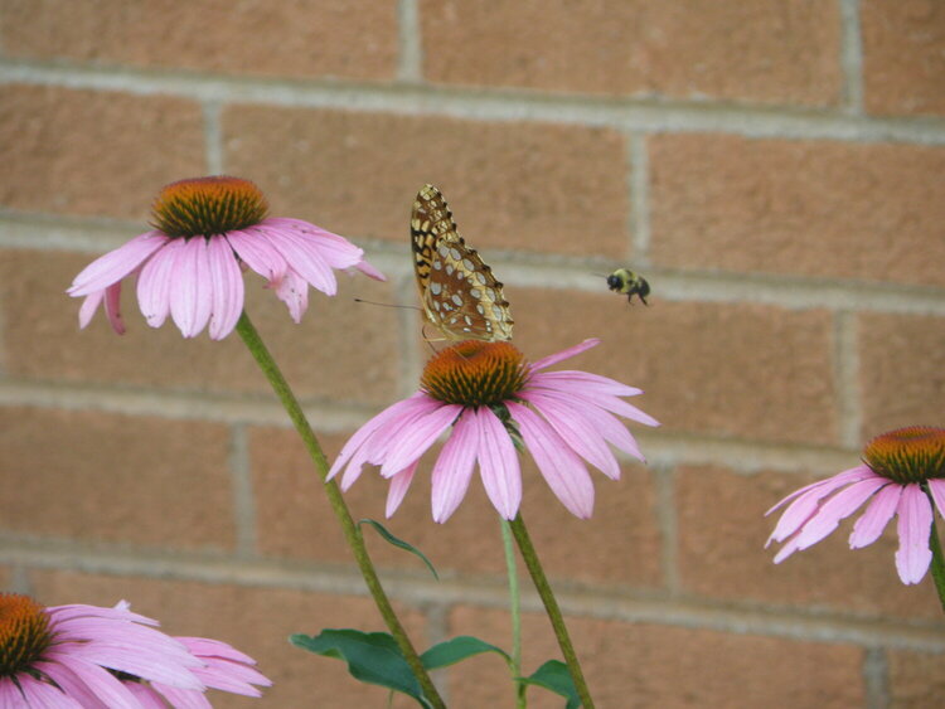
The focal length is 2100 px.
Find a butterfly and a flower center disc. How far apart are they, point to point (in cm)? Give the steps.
Butterfly: pixel (454, 276), depth ≈ 60.0 cm
Flower center disc: pixel (208, 207), depth ≈ 59.3 cm
Difference across the image ≈ 7.2 cm
Depth difference = 60.0 - 59.3 = 0.7 cm
Total distance = sqrt(difference across the image^2 + depth difference^2) = sqrt(7.2^2 + 0.7^2) = 7.2 cm
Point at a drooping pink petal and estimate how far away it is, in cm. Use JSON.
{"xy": [591, 417], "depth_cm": 54.6}
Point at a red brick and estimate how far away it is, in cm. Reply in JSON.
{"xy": [465, 532], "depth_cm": 87.8}
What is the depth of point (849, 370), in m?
0.81
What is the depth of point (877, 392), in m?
0.81
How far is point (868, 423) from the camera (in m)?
0.81
